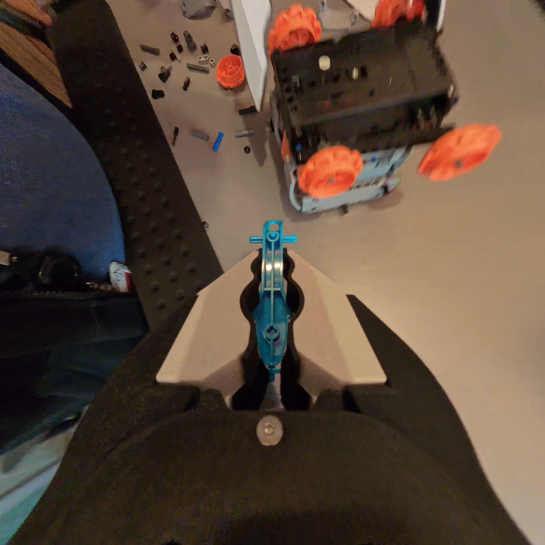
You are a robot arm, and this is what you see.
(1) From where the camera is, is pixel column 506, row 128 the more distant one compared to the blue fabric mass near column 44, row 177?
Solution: Yes.
